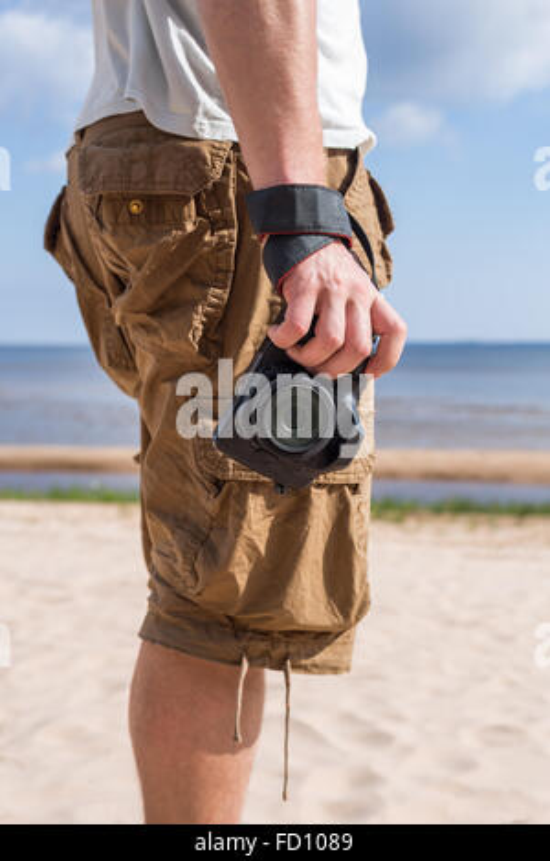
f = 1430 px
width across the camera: 0.12 meters.
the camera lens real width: 0.07 meters.
